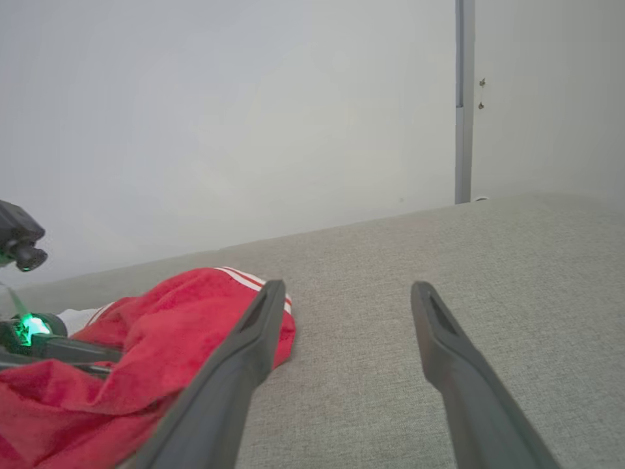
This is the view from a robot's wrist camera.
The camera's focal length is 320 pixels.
the garment at <181, 306> z-depth - 213 millimeters.
distance camera to the point at <427, 443> - 155 millimeters.
depth of the point at <403, 258> - 311 millimeters.
Distance (the garment at <181, 306>, the point at <349, 47>) - 451 millimeters.
d_depth(the point at <307, 202>, the point at <165, 364>) - 412 millimeters.
distance from camera to the point at <595, 209> - 328 millimeters.
deeper object, the point at <467, 234> vs the point at <349, 47> - The point at <349, 47>.
